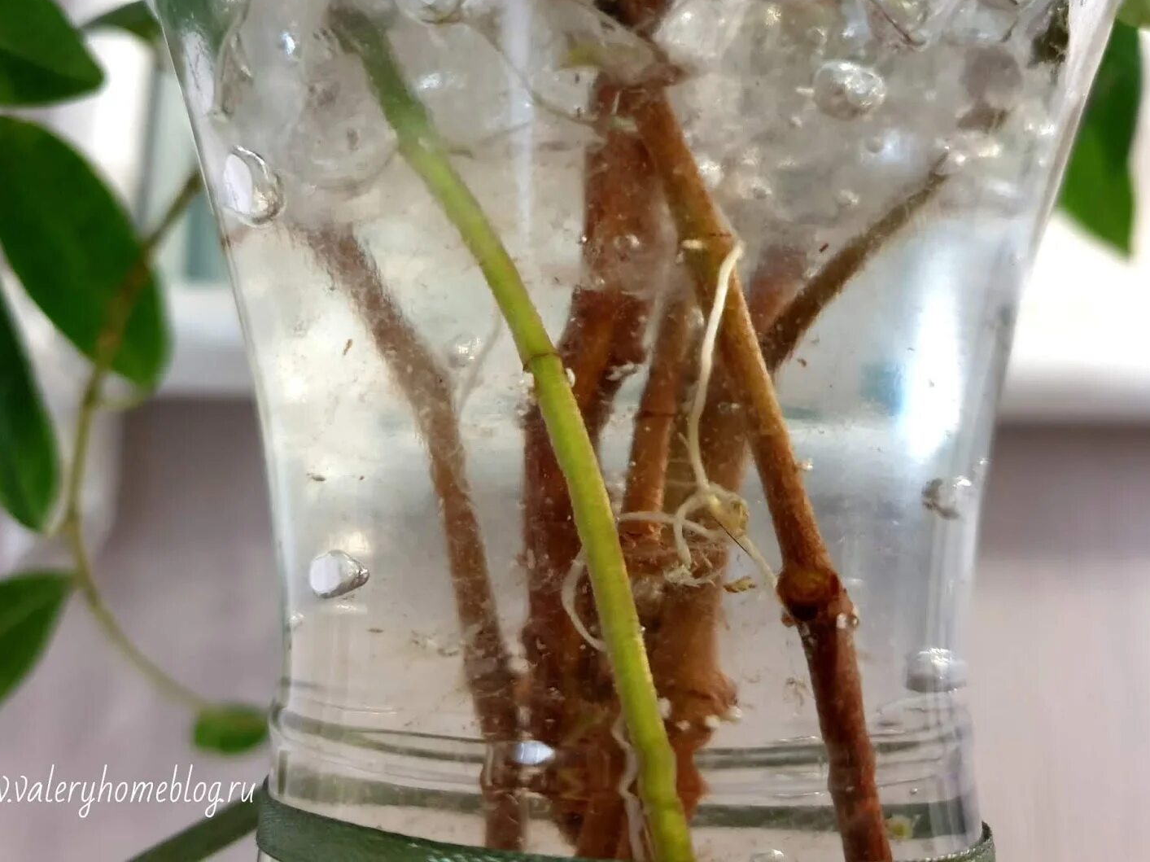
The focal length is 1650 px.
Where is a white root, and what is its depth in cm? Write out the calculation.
Position in the image: (705, 487)
Opposite edges: (689, 568), (733, 245)
Apparent span = √((733 - 689)² + (568 - 245)²) = 326 px
True span ≈ 2.4 cm
Depth = focal length · true span / apparent span = 1650 · 2.4 / 326 = 12.1 cm
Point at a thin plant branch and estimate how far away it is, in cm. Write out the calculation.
Position in the image: (596, 386)
Opposite edges: (560, 823), (618, 89)
Apparent span = √((618 - 560)² + (823 - 89)²) = 736 px
True span ≈ 5.4 cm
Depth = focal length · true span / apparent span = 1650 · 5.4 / 736 = 12.1 cm
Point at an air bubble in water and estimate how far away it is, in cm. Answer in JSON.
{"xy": [251, 188], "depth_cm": 13.2}
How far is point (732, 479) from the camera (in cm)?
12.2
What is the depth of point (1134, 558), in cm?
23.2
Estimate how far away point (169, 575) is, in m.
0.24
